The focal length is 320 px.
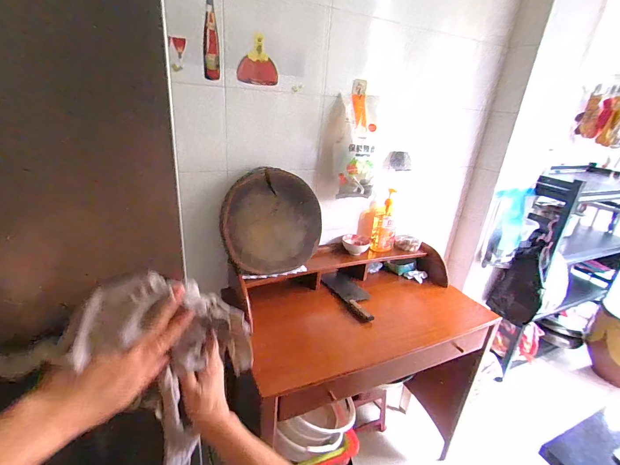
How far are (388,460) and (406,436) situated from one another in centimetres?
17.8

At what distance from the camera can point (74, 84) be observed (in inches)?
20.46

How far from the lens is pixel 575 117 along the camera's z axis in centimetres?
171.5

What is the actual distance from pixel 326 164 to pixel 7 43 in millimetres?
855

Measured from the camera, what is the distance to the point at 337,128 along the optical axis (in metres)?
1.108

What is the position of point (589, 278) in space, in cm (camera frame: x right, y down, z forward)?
(183.7, 30.3, 210.2)

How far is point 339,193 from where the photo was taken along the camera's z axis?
116.2 cm

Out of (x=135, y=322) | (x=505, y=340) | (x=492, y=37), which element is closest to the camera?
(x=135, y=322)

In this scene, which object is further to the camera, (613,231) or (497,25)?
(613,231)

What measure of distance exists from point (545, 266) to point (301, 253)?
1250 millimetres

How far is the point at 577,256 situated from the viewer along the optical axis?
5.259 feet

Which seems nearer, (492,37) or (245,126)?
(245,126)

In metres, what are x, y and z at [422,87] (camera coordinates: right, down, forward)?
(0.660, -0.855, 1.875)

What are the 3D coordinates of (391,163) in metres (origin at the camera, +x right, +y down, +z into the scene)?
(0.327, -0.279, 1.281)

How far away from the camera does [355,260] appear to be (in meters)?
1.285

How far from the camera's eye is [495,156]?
1.408 meters

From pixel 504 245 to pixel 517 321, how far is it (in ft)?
1.587

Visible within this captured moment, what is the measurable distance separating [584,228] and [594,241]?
172 millimetres

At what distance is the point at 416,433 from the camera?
63.08 inches

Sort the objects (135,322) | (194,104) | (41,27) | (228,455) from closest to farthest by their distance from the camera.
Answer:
(135,322) < (228,455) < (41,27) < (194,104)

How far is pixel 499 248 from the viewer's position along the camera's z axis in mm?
1521

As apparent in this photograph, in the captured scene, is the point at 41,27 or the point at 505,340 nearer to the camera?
the point at 41,27

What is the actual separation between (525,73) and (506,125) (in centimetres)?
20.2
